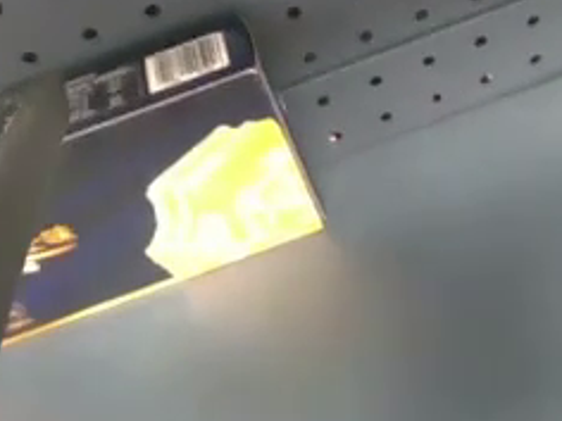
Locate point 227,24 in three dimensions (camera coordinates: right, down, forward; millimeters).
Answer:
(-20, -71, 297)

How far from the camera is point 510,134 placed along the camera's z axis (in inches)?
13.98

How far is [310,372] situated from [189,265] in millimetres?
74

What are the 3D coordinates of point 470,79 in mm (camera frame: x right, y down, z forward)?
(87, -60, 353)

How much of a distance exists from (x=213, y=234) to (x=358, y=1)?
114 millimetres

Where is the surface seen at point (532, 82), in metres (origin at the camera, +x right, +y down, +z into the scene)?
(0.118, -0.060, 0.361)

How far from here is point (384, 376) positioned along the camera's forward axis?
0.992ft

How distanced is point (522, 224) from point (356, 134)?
86 mm

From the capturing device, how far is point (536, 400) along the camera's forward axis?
282mm

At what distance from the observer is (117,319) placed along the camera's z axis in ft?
1.145

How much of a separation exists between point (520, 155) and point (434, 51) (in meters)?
0.061

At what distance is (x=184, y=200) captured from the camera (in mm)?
316

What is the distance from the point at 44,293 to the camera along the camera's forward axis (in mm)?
335

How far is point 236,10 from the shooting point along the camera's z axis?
30.1 centimetres

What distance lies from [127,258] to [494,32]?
185 millimetres

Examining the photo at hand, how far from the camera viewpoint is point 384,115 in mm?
360

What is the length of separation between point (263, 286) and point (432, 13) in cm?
13.6

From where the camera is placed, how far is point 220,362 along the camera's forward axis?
0.324 metres
